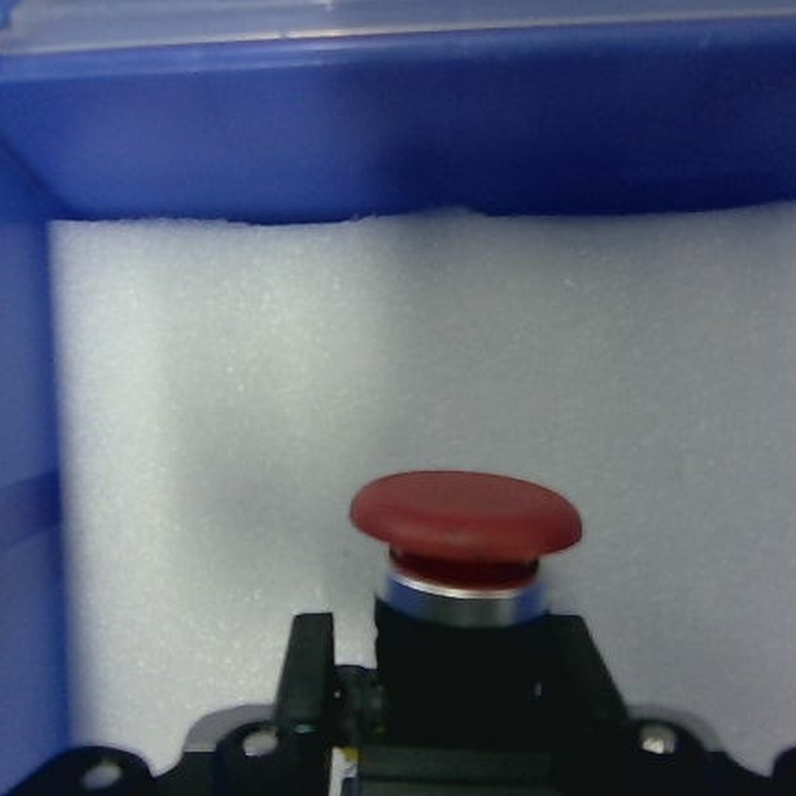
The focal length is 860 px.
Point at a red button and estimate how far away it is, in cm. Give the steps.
Position in the image: (479, 519)
Edges: (353, 522), (580, 529)
Size in the image = √((580 − 353)² + (529 − 522)²) = 227 px
Actual size ≈ 3.4 cm
Distance from the camera = focal length × actual size / size in the image = 860 × 3.4 / 227 = 12.9 cm
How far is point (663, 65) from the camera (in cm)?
14.4
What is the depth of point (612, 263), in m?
0.178
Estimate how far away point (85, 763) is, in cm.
10.3
